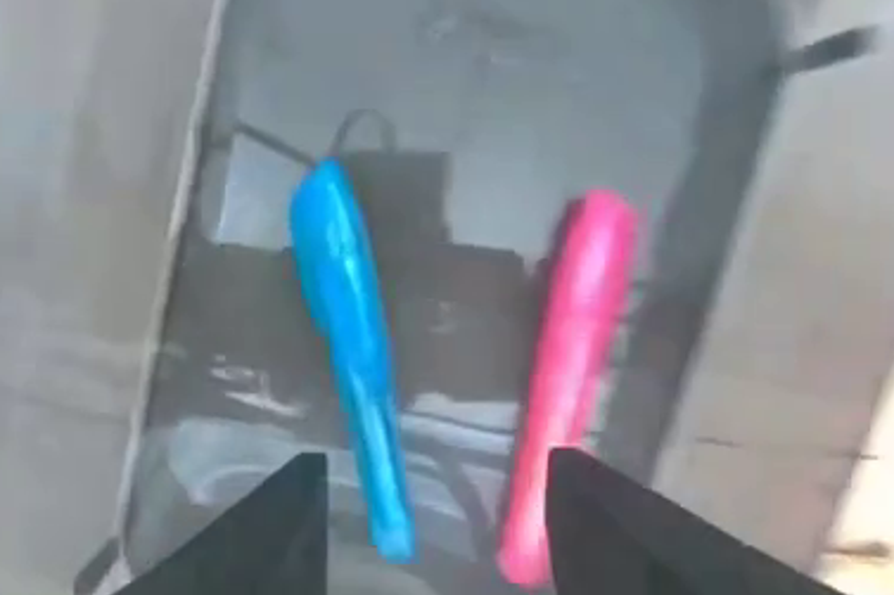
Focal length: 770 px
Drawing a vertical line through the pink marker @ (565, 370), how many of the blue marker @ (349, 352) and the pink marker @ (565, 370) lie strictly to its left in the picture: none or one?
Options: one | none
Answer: one
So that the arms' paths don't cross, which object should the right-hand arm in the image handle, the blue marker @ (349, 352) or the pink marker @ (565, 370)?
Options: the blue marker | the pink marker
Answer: the pink marker
